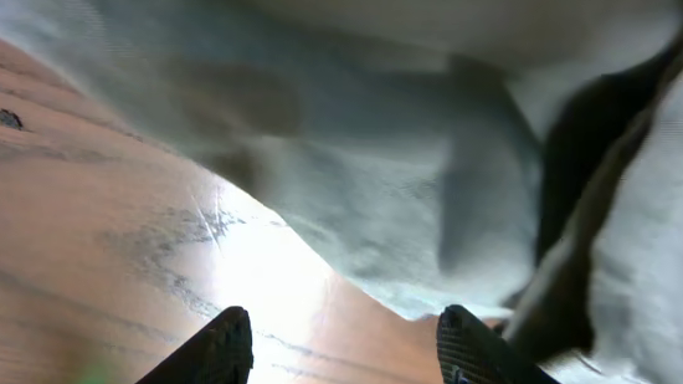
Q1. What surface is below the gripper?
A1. A shiny wooden surface

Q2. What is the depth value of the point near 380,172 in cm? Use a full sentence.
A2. The camera is separated from the point near 380,172 by 12.7 cm.

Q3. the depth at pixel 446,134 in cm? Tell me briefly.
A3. The camera is separated from pixel 446,134 by 12.3 cm.

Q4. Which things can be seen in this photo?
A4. There is a grey piece of fabric, a wooden surface and two black gripper fingertips.

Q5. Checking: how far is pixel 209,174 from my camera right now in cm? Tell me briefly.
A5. In camera coordinates, pixel 209,174 has a depth of 12.6 cm.

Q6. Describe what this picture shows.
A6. A close-up, slightly blurry view from a gripper shows crumpled grey fabric lying on a glossy wooden surface with dark grain marks, with two black ridged fingertips at the bottom edge.

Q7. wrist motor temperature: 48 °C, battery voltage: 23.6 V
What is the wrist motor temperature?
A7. The wrist motor temperature is 48 °C.

